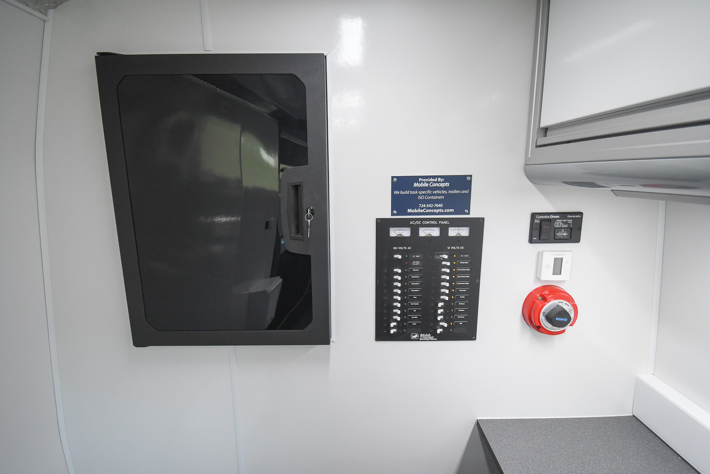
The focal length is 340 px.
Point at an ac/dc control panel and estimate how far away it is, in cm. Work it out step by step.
Pixel: (427, 279)
Opposite edges: (417, 340), (437, 217)
Span in pixels = sqrt((437 - 417)^2 + (340 - 217)^2) = 125 px
Actual span: about 32.4 cm
Distance = focal length * actual span / span in pixels = 340 * 32.4 / 125 = 88.1 cm
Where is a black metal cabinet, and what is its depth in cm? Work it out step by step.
Pixel: (219, 196)
Opposite edges: (196, 55), (245, 343)
Span in pixels = sqrt((245 - 196)^2 + (343 - 55)^2) = 292 px
Actual span: about 69.8 cm
Distance = focal length * actual span / span in pixels = 340 * 69.8 / 292 = 81.3 cm
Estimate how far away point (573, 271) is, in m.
0.890
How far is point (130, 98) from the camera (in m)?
0.785
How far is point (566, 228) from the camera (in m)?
0.865
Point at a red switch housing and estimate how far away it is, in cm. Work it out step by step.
Pixel: (550, 310)
Opposite edges: (522, 305), (577, 315)
Span in pixels = sqrt((577 - 522)^2 + (315 - 305)^2) = 56 px
Actual span: about 14.0 cm
Distance = focal length * actual span / span in pixels = 340 * 14.0 / 56 = 85.0 cm
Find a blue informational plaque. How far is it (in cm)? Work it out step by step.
Pixel: (431, 195)
Opposite edges: (392, 196), (470, 194)
Span in pixels = sqrt((470 - 392)^2 + (196 - 194)^2) = 78 px
Actual span: about 20.0 cm
Distance = focal length * actual span / span in pixels = 340 * 20.0 / 78 = 87.2 cm
